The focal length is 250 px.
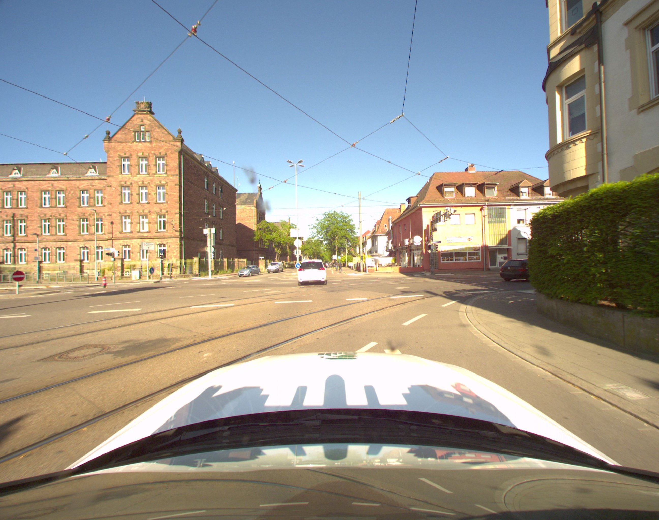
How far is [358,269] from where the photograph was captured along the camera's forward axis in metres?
41.5

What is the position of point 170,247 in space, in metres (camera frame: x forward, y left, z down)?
(32.36, 21.51, -1.37)

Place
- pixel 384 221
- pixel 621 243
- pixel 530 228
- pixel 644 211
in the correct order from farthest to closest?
pixel 384 221, pixel 530 228, pixel 621 243, pixel 644 211

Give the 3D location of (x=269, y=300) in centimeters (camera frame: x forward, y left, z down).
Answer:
(975, 256, 163)

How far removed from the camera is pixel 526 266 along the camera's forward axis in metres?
6.47

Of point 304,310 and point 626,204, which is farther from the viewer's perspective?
point 304,310

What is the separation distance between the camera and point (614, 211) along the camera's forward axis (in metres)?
3.90

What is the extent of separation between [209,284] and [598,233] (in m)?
20.9

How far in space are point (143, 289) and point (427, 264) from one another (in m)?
25.5

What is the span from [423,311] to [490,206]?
26152mm

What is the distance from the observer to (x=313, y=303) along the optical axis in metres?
8.86

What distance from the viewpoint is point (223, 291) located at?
1337cm

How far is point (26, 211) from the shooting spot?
33487 mm

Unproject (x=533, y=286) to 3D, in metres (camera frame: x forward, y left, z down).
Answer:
(6.18, -5.01, 0.70)

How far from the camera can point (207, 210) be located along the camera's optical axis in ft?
132

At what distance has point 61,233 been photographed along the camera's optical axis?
1325 inches

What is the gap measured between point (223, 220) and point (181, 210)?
12981 mm

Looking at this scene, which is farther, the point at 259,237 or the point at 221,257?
the point at 259,237

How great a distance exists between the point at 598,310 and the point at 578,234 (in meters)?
1.37

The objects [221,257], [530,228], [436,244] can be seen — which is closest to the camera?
[530,228]

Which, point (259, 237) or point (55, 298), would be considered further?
point (259, 237)

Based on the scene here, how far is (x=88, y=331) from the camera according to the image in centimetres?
569

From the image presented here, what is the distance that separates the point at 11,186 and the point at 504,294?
187ft
